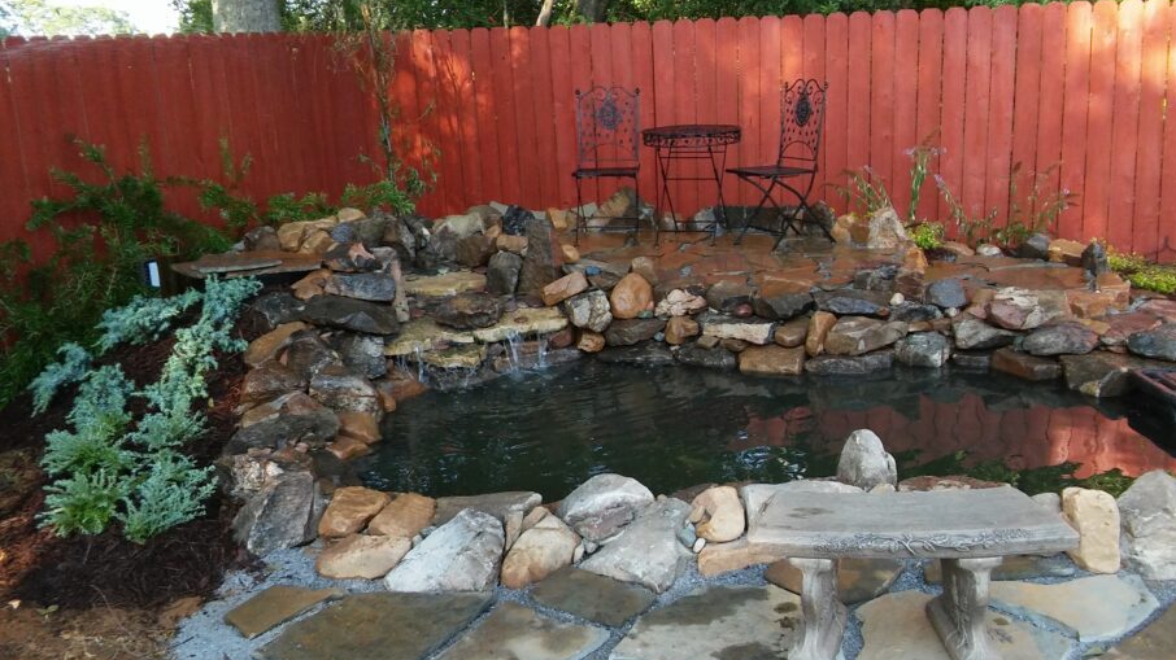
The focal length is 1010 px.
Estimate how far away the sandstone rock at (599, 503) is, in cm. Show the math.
Endpoints: (576, 533), (637, 480)
Real span ≈ 25.9 cm
Span in pixels = √((637 − 576)² + (533 − 480)²) = 81 px
Depth = focal length × real span / span in pixels = 1010 × 25.9 / 81 = 323.0 cm
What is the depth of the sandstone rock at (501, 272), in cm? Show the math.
Endpoints: (502, 250), (502, 295)
Real span ≈ 26.0 cm
Span in pixels = 295 − 250 = 45 px
Depth = focal length × real span / span in pixels = 1010 × 26.0 / 45 = 583.6 cm
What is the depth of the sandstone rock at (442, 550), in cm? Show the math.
Endpoints: (384, 576), (497, 575)
Real span ≈ 32.3 cm
Span in pixels = √((497 − 384)² + (576 − 575)²) = 113 px
Depth = focal length × real span / span in pixels = 1010 × 32.3 / 113 = 288.7 cm
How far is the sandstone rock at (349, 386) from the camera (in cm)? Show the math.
Endpoints: (311, 377), (381, 411)
Real span ≈ 36.7 cm
Span in pixels = √((381 − 311)² + (411 − 377)²) = 78 px
Depth = focal length × real span / span in pixels = 1010 × 36.7 / 78 = 475.2 cm
